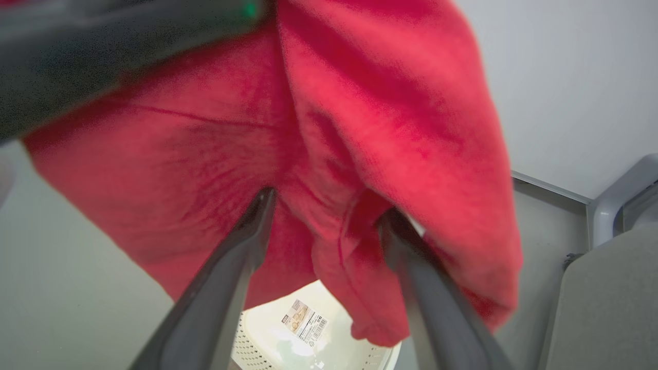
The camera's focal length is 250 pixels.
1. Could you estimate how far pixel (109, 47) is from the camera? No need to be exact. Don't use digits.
Six centimetres.
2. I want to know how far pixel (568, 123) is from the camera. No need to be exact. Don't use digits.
Fifty centimetres.
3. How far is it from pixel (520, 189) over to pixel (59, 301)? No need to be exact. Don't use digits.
One hundred twenty-one centimetres.
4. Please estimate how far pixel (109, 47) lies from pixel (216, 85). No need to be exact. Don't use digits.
Three centimetres.
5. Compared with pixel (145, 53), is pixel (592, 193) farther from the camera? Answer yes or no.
Yes.
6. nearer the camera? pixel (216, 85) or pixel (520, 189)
Pixel (216, 85).
